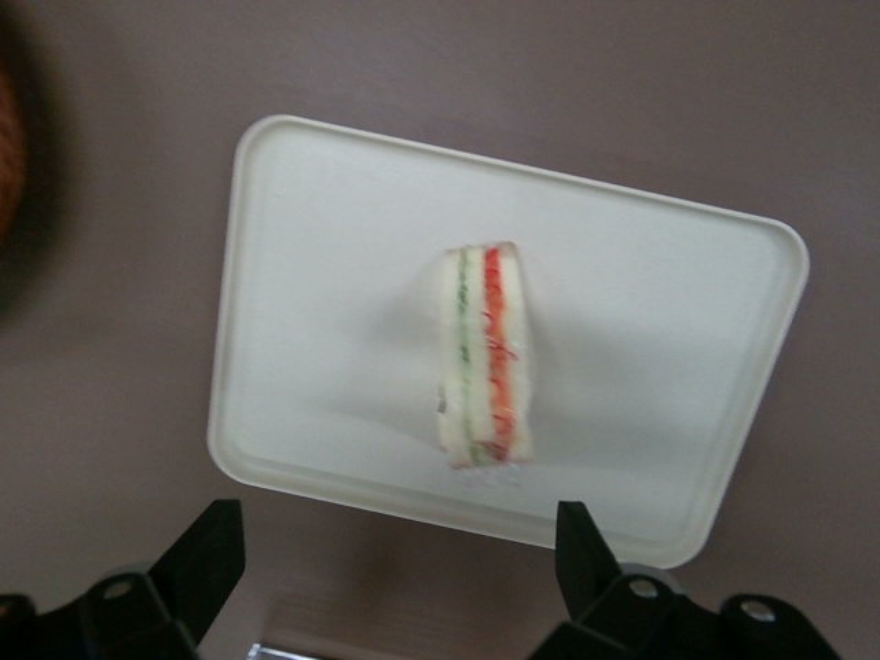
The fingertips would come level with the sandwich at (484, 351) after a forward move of 0.16 m.
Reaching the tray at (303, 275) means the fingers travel 0.08 m to the left, 0.06 m up and 0.22 m forward.
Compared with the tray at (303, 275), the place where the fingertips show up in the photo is lower.
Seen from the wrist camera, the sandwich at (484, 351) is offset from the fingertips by 0.04 m to the right.
